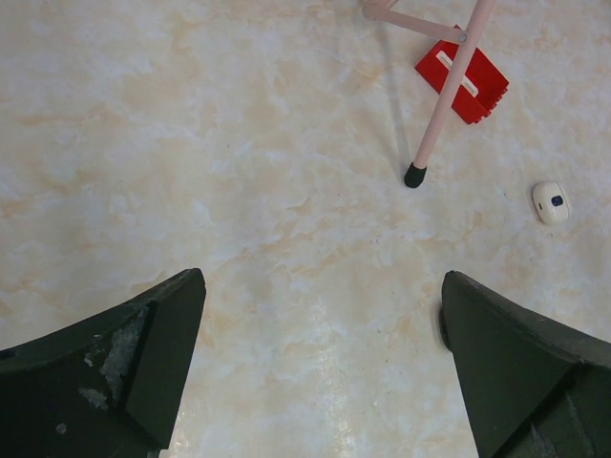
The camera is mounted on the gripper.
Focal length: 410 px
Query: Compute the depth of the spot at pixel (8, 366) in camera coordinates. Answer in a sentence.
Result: It's roughly 6.7 cm from the lens.
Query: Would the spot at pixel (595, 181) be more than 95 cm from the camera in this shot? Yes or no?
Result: No
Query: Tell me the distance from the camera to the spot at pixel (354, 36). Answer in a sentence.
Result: I'd estimate 46.6 cm.
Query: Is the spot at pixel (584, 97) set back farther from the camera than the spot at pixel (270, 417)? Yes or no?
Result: Yes
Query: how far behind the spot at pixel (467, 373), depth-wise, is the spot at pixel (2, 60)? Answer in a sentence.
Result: The spot at pixel (2, 60) is farther by 21.7 cm.
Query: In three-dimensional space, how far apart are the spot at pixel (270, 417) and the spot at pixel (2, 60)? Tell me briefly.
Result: Looks like 36.5 cm.
